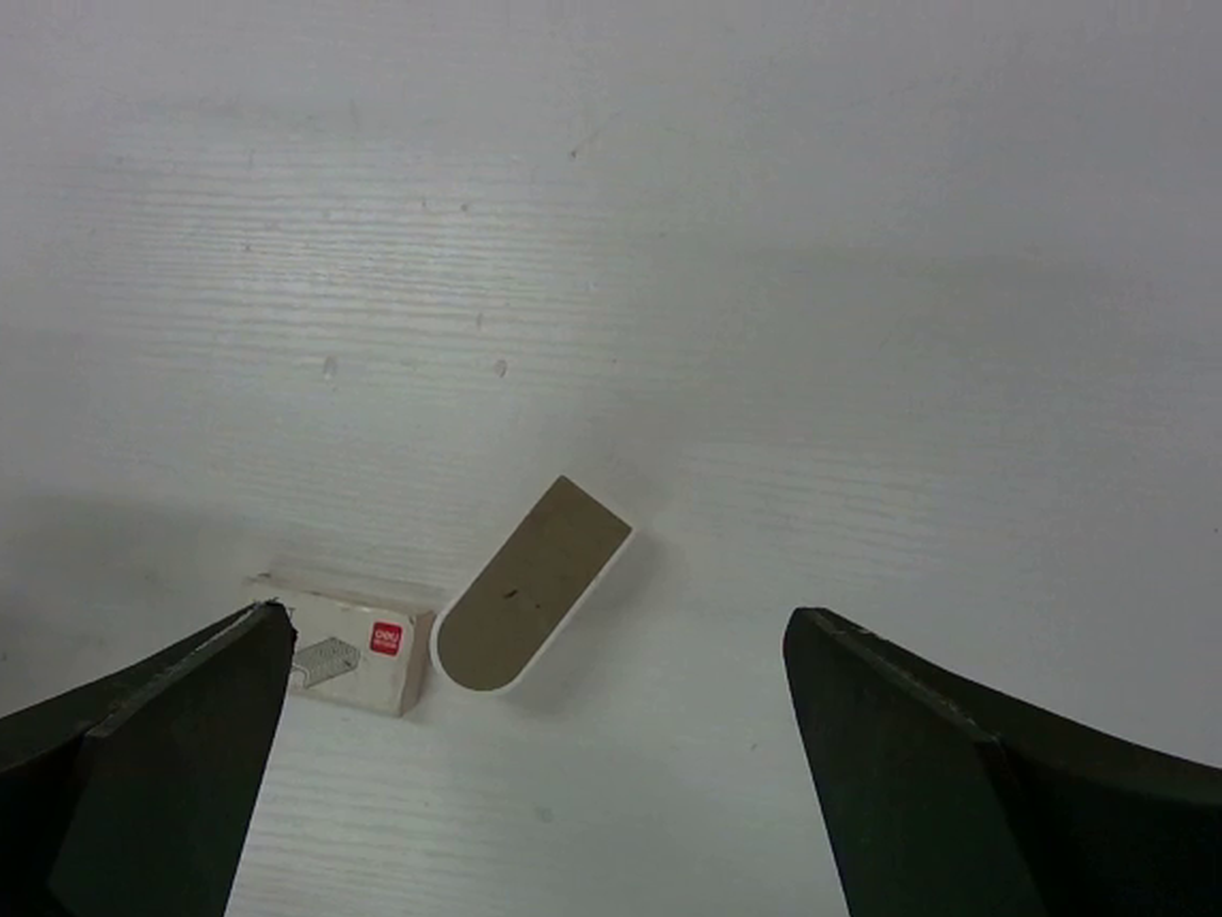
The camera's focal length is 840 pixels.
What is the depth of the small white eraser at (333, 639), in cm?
23.4
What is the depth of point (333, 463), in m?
0.254
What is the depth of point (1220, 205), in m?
0.227
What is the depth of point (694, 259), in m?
0.243
